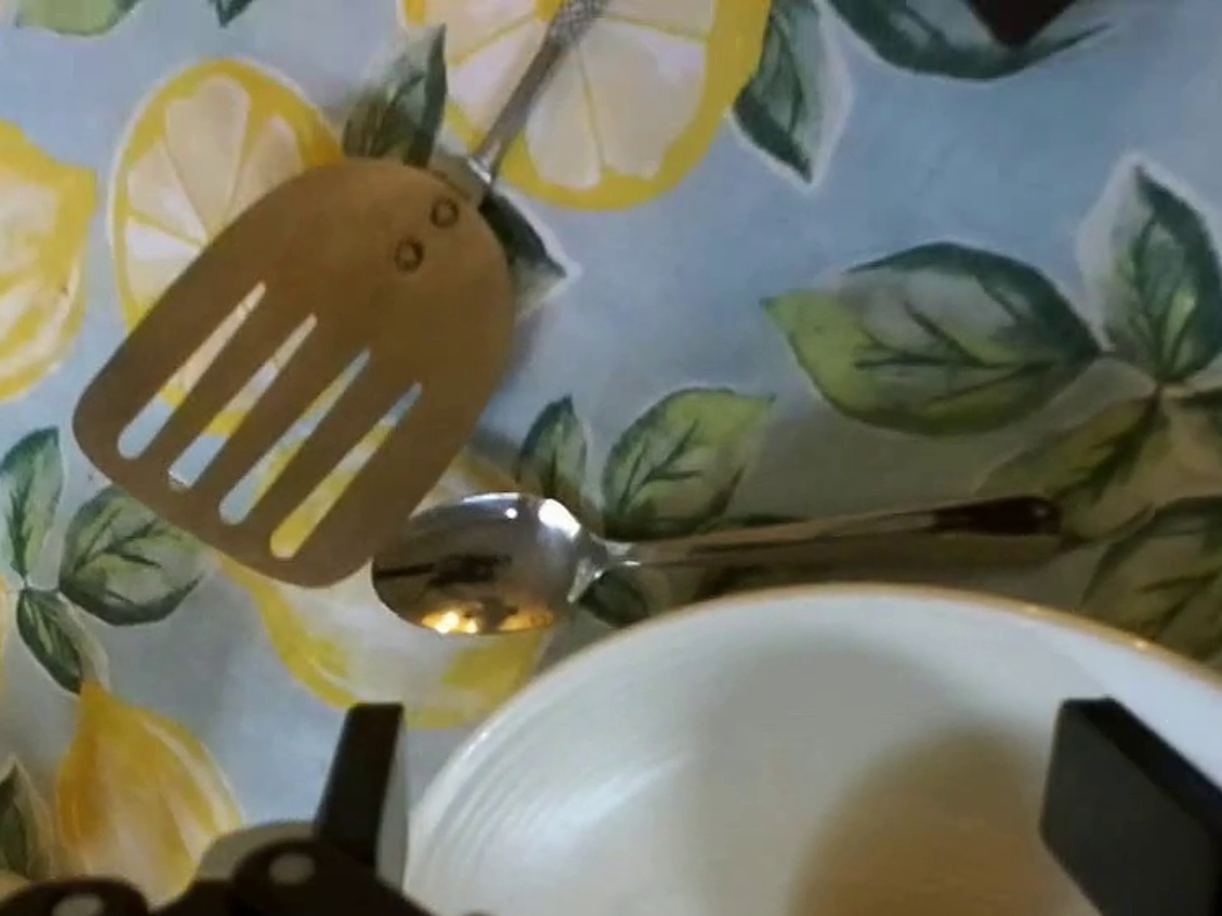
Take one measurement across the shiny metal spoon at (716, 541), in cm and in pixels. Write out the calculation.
True size ≈ 13.0 cm
Edge pixels: (371, 576), (1057, 507)
Size in pixels = √((1057 − 371)² + (576 − 507)²) = 689 px
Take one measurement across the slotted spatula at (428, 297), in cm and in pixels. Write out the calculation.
True size ≈ 5.7 cm
Edge pixels: (289, 182), (505, 360)
Size in pixels = √((505 − 289)² + (360 − 182)²) = 280 px
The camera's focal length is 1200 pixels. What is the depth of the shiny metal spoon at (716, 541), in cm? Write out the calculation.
Depth = focal length × true size / size in pixels = 1200 × 13.0 / 689 = 22.6 cm
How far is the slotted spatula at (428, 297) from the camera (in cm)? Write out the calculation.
Depth = focal length × true size / size in pixels = 1200 × 5.7 / 280 = 24.4 cm
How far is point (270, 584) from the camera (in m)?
0.28
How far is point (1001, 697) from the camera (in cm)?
20.1
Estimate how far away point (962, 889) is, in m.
0.22
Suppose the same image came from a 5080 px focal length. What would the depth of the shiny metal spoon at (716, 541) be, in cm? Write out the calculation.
Depth = focal length × true size / size in pixels = 5080 × 13.0 / 689 = 95.8 cm
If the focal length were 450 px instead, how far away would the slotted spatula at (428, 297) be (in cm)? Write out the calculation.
Depth = focal length × true size / size in pixels = 450 × 5.7 / 280 = 9.2 cm
